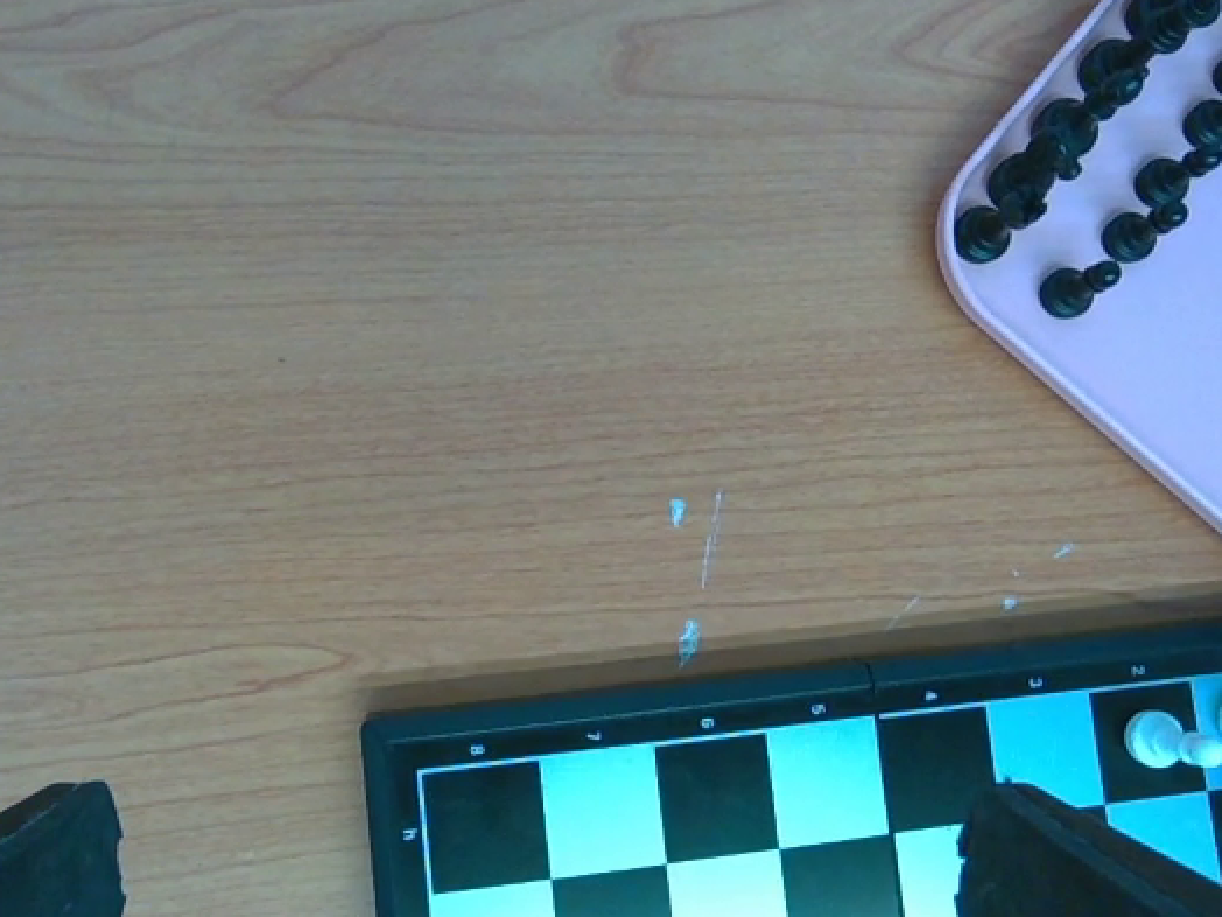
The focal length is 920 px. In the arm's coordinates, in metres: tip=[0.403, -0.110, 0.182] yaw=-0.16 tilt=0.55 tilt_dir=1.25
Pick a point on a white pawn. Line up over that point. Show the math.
White pawn: pixel (1157, 740)
Spot straight below the gripper: (488, 701)
Offset right in the picture ≈ 0.188 m
Offset up in the picture ≈ -0.013 m
Picture right, in the arm's axes = (cos(yaw), sin(yaw)) = (cos(-0.16), sin(-0.16)) = (0.987, -0.159)
Picture up, in the arm's axes = (-sin(yaw), cos(yaw)) = (0.159, 0.987)
Move = offset right × picture right + offset up × picture up = 0.188 × (0.987, -0.159) + (-0.013) × (0.159, 0.987) = (0.183, -0.043) m
New position = tip + move = (0.403, -0.110) + (0.183, -0.043) = (0.586, -0.153) m
Distance to move = √(0.183² + (-0.043)²) = 0.188 m
Lined up already (within 0.02 m)? 0.188 ≥ 0.02, so no
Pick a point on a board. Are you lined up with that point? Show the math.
Board: pixel (679, 873)
Spot straight below the gripper: (488, 701)
Offset right in the picture ≈ 0.051 m
Offset up in the picture ≈ -0.046 m
Picture right, in the arm's axes = (cos(yaw), sin(yaw)) = (cos(-0.16), sin(-0.16)) = (0.987, -0.159)
Picture up, in the arm's axes = (-sin(yaw), cos(yaw)) = (0.159, 0.987)
Move = offset right × picture right + offset up × picture up = 0.051 × (0.987, -0.159) + (-0.046) × (0.159, 0.987) = (0.043, -0.054) m
New position = tip + move = (0.403, -0.110) + (0.043, -0.054) = (0.446, -0.164) m
Distance to move = √(0.043² + (-0.054)²) = 0.069 m
Lined up (within 0.02 m)? 0.069 ≥ 0.02, so no
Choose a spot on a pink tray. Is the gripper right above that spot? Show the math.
Pink tray: pixel (1174, 365)
Spot straight below the gripper: (488, 701)
Offset right in the picture ≈ 0.215 m
Offset up in the picture ≈ 0.100 m
Picture right, in the arm's axes = (cos(yaw), sin(yaw)) = (cos(-0.16), sin(-0.16)) = (0.987, -0.159)
Picture up, in the arm's axes = (-sin(yaw), cos(yaw)) = (0.159, 0.987)
Move = offset right × picture right + offset up × picture up = 0.215 × (0.987, -0.159) + 0.100 × (0.159, 0.987) = (0.228, 0.065) m
New position = tip + move = (0.403, -0.110) + (0.228, 0.065) = (0.631, -0.045) m
Distance to move = √(0.228² + 0.065²) = 0.237 m
Lined up (within 0.02 m)? 0.237 ≥ 0.02, so no
